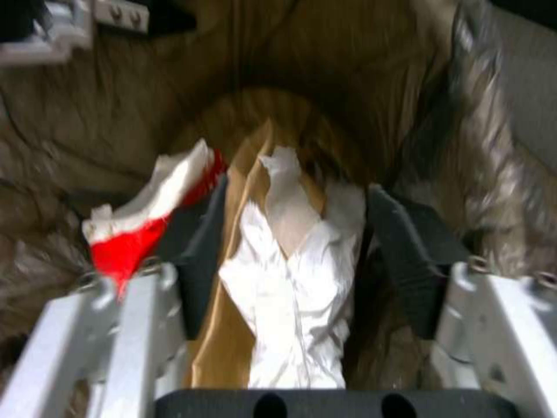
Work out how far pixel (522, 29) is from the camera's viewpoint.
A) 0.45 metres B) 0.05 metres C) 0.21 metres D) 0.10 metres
A
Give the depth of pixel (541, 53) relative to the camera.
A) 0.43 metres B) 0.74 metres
A
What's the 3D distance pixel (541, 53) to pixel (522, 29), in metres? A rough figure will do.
0.04 metres
